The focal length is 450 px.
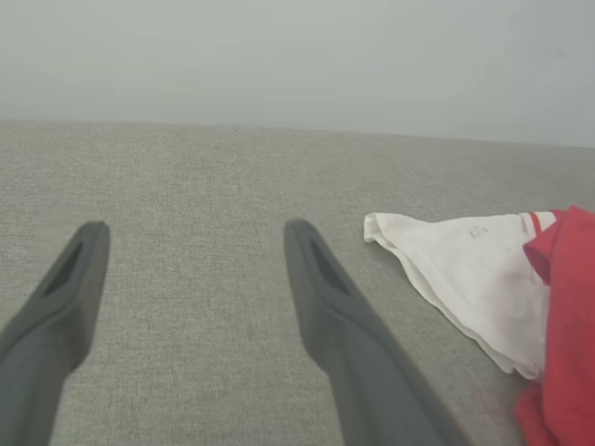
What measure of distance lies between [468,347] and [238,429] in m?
0.136

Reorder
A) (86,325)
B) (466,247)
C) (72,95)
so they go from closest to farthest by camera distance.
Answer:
(86,325) → (466,247) → (72,95)

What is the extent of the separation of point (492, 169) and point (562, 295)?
0.258m

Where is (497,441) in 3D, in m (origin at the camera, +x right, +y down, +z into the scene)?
(0.090, 0.100, 0.224)

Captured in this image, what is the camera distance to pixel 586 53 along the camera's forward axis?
0.671m

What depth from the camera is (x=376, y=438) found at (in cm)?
6.6

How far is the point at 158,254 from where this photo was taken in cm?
26.2

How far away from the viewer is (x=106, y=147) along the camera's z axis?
360 millimetres

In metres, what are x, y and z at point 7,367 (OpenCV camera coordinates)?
(-0.043, 0.022, 0.060)

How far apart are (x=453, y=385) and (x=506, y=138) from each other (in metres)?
0.586

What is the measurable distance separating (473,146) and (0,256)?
1.466 ft

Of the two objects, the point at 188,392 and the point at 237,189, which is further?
the point at 237,189

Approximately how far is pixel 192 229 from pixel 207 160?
0.099 metres

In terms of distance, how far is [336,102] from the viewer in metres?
0.623

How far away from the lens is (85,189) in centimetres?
29.7

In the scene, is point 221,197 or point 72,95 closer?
point 221,197

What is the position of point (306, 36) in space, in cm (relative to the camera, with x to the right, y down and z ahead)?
(1.0, -23.3, 55.3)

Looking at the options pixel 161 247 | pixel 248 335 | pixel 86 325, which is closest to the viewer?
pixel 86 325

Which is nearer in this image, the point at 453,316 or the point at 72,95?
the point at 453,316

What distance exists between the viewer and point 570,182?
0.456 metres

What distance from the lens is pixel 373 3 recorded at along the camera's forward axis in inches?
21.66

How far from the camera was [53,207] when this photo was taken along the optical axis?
0.905ft
